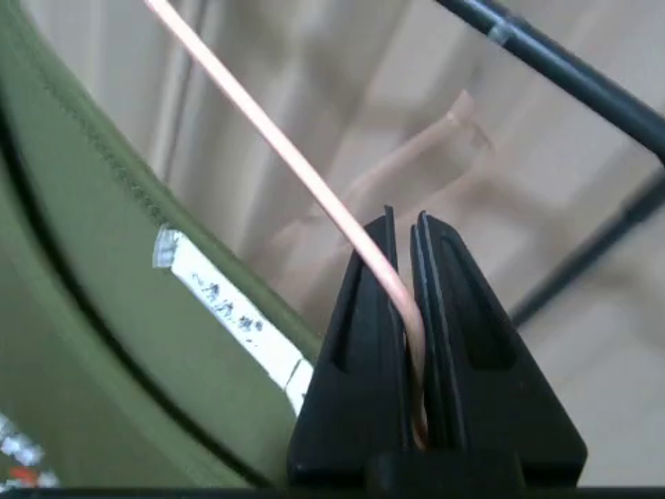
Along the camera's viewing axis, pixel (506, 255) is 65.5 cm out.
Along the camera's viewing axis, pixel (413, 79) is 56.2 cm out.
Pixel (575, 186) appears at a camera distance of 55.0 cm.
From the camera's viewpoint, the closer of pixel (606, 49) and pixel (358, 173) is pixel (606, 49).
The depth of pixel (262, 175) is 78.1 cm.
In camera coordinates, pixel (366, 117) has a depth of 62.2 cm.
